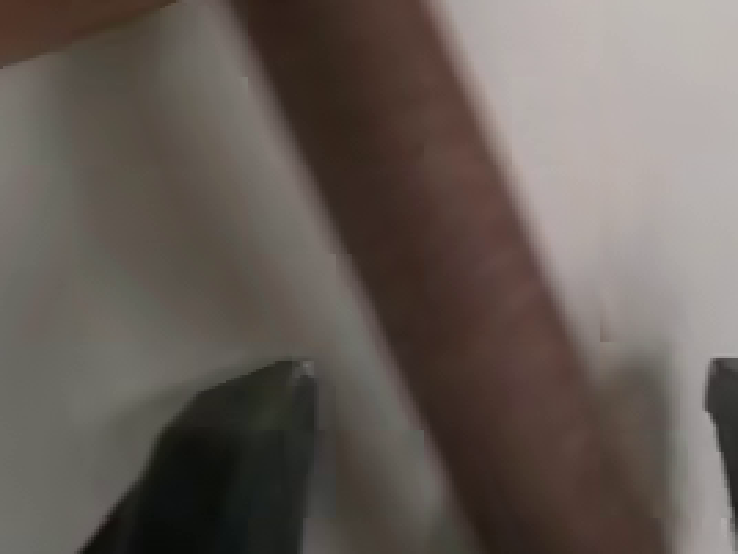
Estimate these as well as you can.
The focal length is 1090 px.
How far away does the rod at [452, 354] sit from the point where this was shot? Its depth is about 77 mm.
Compute the depth of point [386, 519] in camera coordinates. Maybe 101 mm.
Tell me: point [342, 175] or point [15, 337], which is nearer the camera? Should be point [342, 175].
At what distance from the camera does point [59, 401] appear? About 106 mm.
Report the point-to-point distance between the rod at [452, 354] and point [612, 163]. Close to 45 mm.
Estimate the camera's range to point [612, 163]. About 114 mm.
the depth at point [17, 155]? 107 mm.
